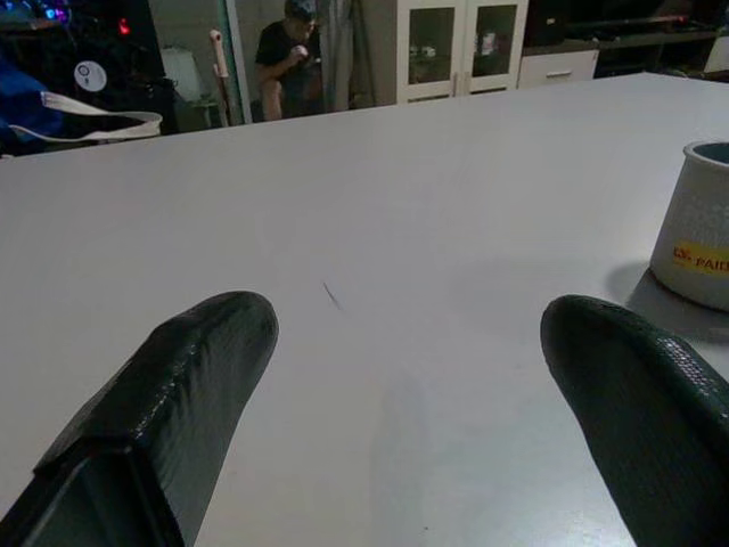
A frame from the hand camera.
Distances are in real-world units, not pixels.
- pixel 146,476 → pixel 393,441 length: 14 centimeters.
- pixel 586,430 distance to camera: 9 centimeters.
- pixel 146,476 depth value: 6 centimeters.
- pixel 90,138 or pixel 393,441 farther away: Pixel 90,138.
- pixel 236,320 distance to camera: 9 centimeters.
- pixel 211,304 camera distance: 9 centimeters.
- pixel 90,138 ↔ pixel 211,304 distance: 77 centimeters.
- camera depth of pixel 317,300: 27 centimeters.
